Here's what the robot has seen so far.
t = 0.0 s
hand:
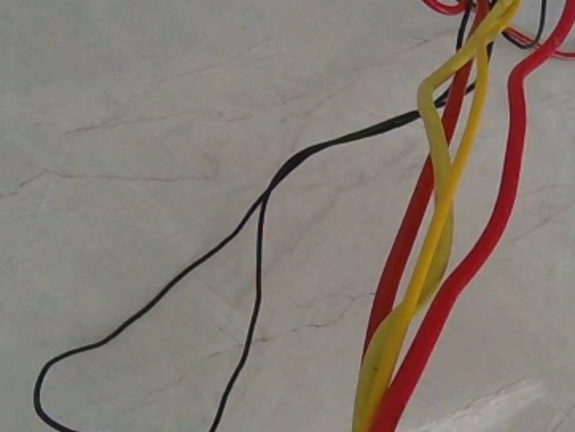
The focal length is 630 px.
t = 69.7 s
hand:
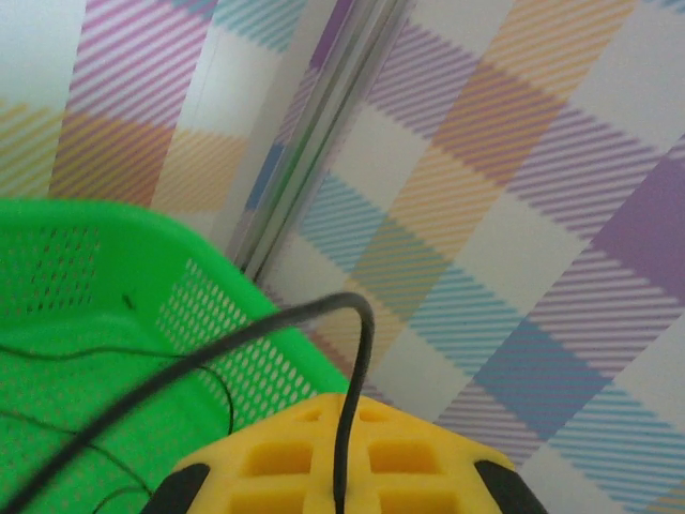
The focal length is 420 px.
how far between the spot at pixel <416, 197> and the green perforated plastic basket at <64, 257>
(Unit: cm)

32.3 cm

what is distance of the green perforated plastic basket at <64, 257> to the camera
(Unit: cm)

31.4 cm

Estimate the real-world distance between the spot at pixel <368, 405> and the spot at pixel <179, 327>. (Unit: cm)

30.3 cm

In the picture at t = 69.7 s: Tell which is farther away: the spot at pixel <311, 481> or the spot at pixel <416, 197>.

the spot at pixel <416, 197>

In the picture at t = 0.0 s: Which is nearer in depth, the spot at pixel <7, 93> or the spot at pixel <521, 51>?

the spot at pixel <7, 93>

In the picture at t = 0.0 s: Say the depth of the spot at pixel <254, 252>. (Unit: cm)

25.3 cm

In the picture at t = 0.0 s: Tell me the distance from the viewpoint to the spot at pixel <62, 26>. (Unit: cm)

24.4 cm

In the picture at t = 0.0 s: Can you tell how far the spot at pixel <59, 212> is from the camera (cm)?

23.9 cm

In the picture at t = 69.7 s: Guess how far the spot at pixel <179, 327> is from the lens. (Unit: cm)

35.2 cm

